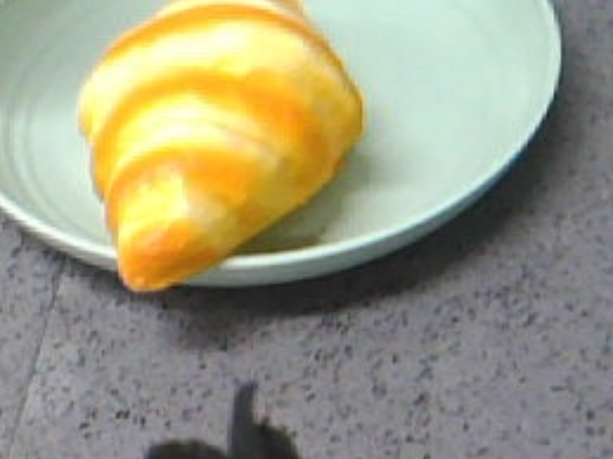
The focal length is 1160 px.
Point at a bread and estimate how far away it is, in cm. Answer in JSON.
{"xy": [221, 117], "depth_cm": 30.8}
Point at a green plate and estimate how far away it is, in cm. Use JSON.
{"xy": [441, 24], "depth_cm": 40.5}
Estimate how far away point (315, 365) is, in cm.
31.8
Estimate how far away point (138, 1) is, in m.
0.439
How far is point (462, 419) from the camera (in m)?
0.299
